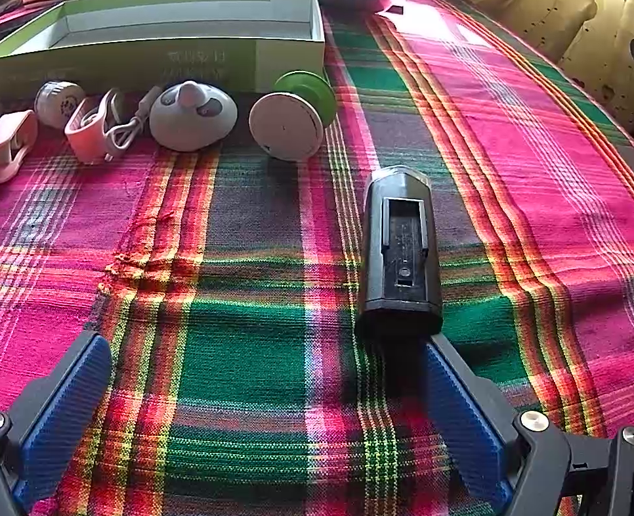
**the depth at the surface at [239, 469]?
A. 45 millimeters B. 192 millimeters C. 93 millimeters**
C.

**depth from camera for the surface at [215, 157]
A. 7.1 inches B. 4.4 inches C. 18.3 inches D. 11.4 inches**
A.

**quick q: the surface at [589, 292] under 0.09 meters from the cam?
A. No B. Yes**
A.

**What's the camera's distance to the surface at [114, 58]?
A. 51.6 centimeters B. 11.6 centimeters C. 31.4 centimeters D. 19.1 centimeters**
D.

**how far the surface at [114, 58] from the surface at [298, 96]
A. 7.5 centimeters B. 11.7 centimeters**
B.

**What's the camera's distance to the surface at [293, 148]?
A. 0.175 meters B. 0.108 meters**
A.

